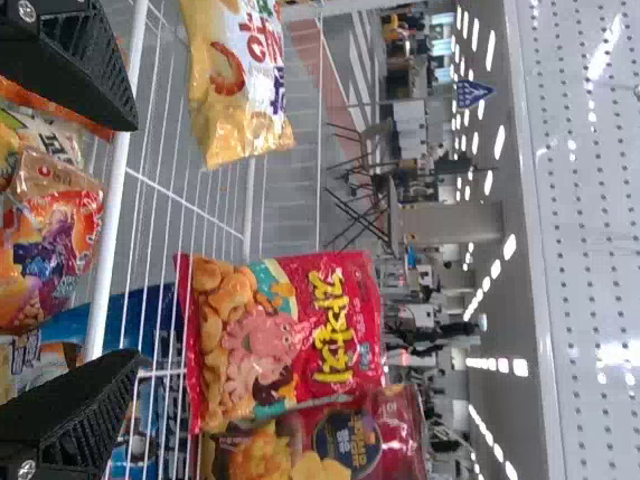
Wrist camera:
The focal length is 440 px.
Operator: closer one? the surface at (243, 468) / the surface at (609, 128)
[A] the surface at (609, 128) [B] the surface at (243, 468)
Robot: [B]
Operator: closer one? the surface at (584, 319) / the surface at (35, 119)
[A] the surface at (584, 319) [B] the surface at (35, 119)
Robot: [A]
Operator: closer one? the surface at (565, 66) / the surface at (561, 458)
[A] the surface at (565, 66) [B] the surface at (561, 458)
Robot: [B]
